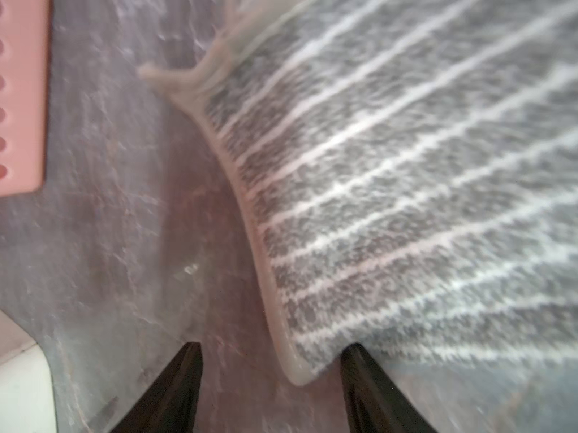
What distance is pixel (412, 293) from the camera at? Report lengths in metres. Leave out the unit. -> 0.079
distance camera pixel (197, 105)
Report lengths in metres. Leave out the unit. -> 0.097
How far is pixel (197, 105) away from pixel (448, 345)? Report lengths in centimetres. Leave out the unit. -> 12.2
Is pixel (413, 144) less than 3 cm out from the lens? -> No.
